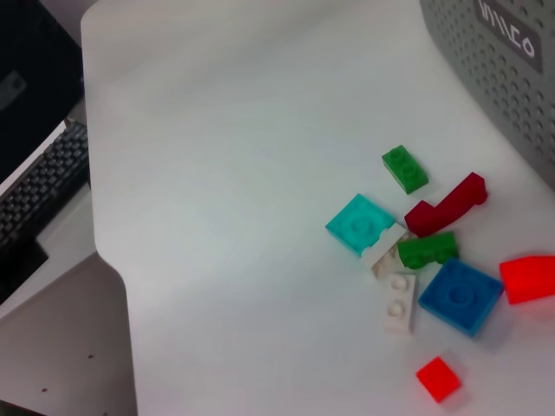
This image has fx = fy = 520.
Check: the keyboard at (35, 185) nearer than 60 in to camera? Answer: yes
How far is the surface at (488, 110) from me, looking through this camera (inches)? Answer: approx. 13.0 in
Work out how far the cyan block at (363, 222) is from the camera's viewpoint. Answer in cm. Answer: approx. 33.0 cm
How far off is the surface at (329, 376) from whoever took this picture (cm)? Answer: approx. 29.8 cm
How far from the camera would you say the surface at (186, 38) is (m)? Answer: approx. 0.553 m
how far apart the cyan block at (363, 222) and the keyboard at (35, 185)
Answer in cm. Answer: approx. 67.8 cm
